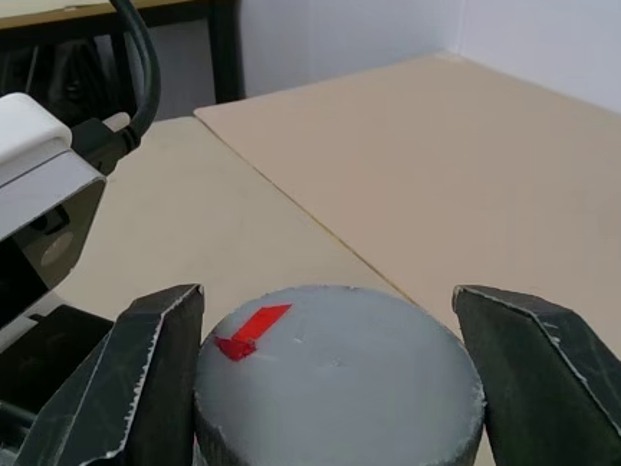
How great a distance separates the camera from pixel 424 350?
0.309ft

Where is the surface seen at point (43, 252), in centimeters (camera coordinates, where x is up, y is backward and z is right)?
(-0.4, -12.4, -6.0)

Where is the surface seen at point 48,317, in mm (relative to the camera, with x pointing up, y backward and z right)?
(-23, -152, -72)

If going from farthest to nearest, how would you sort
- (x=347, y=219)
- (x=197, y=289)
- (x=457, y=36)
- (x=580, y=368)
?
(x=457, y=36)
(x=347, y=219)
(x=197, y=289)
(x=580, y=368)

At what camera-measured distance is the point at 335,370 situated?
0.088m

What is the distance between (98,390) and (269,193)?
45.3 cm

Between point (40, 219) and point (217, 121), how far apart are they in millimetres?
551

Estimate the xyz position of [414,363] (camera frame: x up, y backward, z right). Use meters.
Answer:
(-0.021, -0.091, 0.017)

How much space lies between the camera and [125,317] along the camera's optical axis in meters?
0.078

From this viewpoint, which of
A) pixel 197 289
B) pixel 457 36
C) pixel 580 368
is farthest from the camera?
pixel 457 36

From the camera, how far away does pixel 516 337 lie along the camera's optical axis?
8.2 centimetres

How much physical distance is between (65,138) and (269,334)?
6.3 centimetres

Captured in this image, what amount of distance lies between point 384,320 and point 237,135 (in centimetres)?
53.1

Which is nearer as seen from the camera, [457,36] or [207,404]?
[207,404]

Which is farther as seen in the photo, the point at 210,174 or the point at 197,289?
the point at 210,174

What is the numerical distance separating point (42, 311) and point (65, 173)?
57 millimetres

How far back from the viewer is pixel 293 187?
1.682ft

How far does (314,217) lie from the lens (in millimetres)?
473

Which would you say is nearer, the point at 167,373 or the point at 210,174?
the point at 167,373

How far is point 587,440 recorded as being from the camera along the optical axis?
64mm

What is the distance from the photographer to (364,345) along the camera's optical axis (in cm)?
9.4

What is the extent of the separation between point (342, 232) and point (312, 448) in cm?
37.9

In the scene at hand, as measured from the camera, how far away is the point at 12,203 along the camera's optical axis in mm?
106
